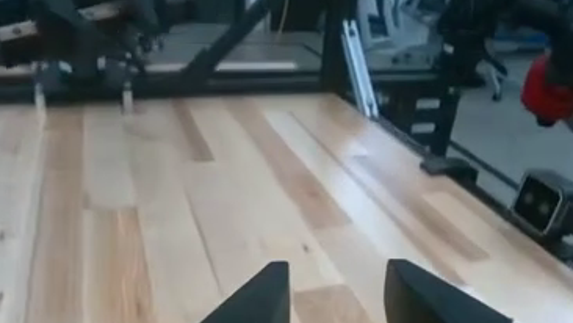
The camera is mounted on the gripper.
<question>Which is farther out, point column 265, row 286 or point column 337, row 234?</question>
<answer>point column 337, row 234</answer>
<question>Is point column 448, row 32 in front of point column 313, row 124, as seen from the camera?</question>
<answer>no</answer>
<question>camera to point column 465, row 124 longer than camera to point column 14, row 127?</question>
<answer>yes</answer>
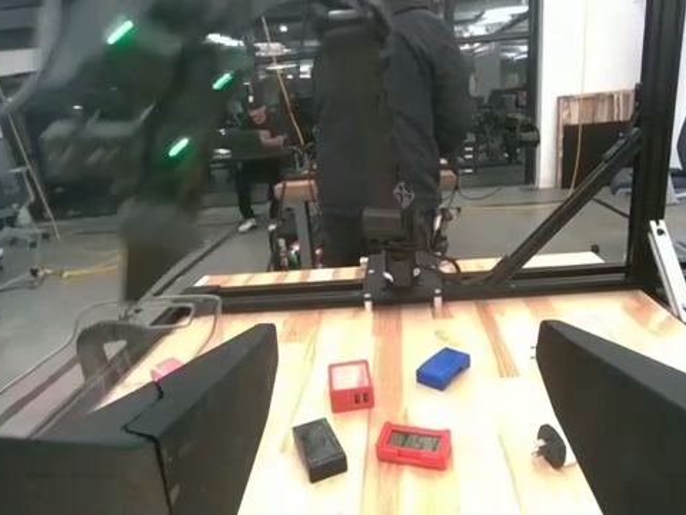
<question>Which is farther out, point column 358, row 43 or point column 120, row 325?</question>
<answer>point column 120, row 325</answer>
<question>Is point column 23, row 349 in front of point column 656, row 427, as seen from the camera?</question>
<answer>no</answer>
<question>camera to point column 622, row 289 longer than camera to point column 532, row 395?</question>
<answer>yes</answer>
